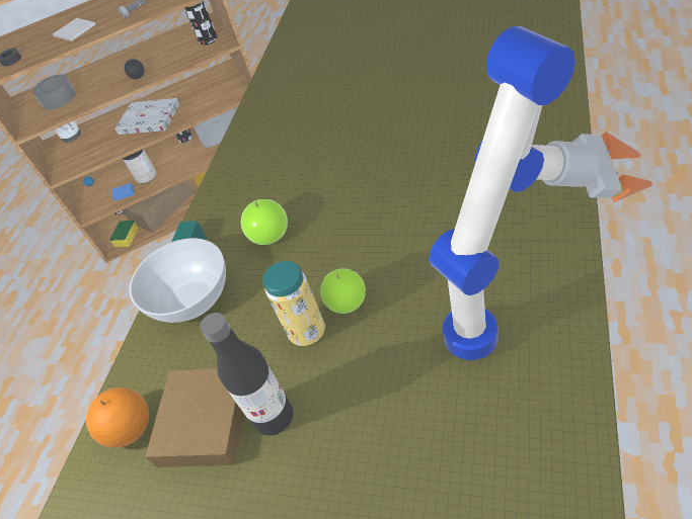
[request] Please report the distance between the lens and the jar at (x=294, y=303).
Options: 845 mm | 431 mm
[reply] 845 mm
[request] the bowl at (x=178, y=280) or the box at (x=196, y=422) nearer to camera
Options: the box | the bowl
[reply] the box
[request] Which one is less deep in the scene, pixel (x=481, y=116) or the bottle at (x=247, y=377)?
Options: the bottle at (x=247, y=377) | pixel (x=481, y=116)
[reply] the bottle at (x=247, y=377)
